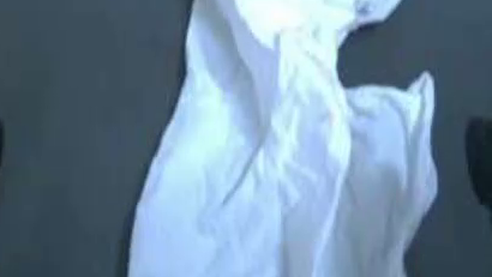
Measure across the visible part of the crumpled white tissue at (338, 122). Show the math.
Real size ≈ 6.6 cm
Endpoints: (174, 112), (430, 129)
Size in pixels = sqrt((430 - 174)^2 + (129 - 112)^2) = 257 px
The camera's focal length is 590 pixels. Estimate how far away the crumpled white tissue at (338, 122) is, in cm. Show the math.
Depth = focal length * real size / size in pixels = 590 * 6.6 / 257 = 15.2 cm
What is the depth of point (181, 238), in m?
0.133
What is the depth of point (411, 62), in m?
0.178
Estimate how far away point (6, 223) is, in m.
0.136
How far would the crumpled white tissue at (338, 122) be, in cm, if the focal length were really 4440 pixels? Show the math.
Depth = focal length * real size / size in pixels = 4440 * 6.6 / 257 = 114.0 cm
